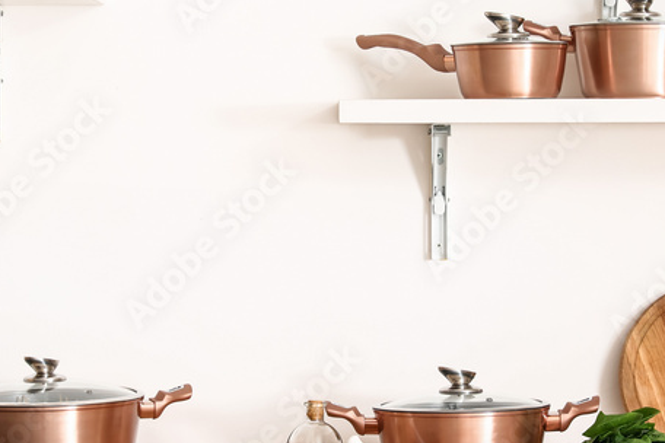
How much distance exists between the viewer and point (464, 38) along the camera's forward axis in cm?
222

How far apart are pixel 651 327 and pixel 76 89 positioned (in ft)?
3.61

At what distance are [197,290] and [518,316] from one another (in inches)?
22.6

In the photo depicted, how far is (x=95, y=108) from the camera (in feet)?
7.26

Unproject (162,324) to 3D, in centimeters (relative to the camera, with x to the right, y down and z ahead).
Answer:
(-30, 18, 221)

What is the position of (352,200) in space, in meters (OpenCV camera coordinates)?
(0.04, -0.04, 2.22)

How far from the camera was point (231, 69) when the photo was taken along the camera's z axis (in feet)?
7.26

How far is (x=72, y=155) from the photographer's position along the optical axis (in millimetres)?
2212

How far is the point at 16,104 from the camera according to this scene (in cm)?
221

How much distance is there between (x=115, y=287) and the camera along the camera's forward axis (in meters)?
2.21

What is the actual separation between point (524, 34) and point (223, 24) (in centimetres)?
54

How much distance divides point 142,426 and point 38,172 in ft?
1.59

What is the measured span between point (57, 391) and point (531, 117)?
2.83 feet

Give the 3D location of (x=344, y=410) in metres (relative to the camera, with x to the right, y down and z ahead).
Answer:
(0.02, 0.29, 1.94)

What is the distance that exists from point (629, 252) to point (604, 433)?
0.40 m

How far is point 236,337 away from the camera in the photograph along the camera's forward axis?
7.26ft

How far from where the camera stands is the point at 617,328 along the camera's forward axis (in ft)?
7.29

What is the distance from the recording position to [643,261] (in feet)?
7.29
